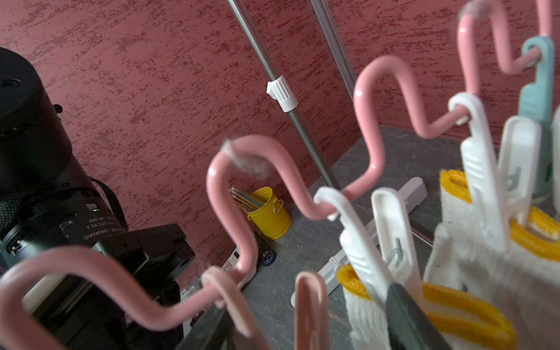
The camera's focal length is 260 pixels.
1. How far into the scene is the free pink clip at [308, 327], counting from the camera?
101 millimetres.
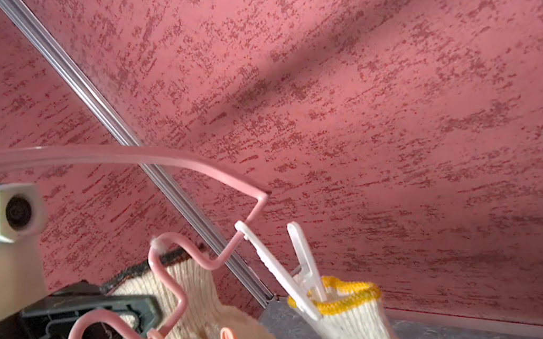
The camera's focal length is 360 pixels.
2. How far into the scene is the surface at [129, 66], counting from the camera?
722 millimetres.
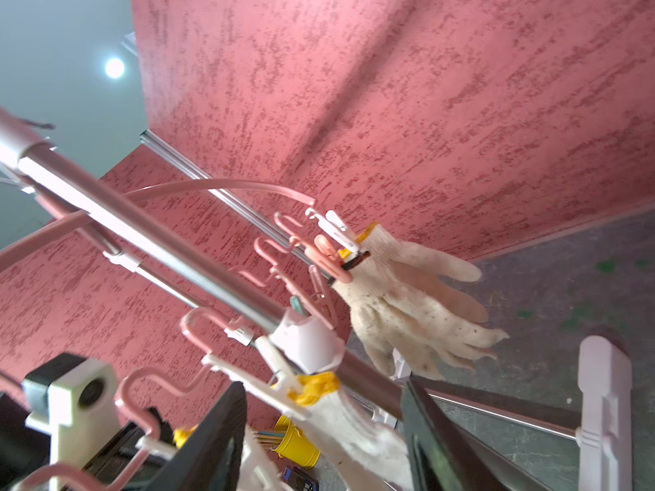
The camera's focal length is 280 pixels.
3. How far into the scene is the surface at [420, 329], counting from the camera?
313 millimetres.
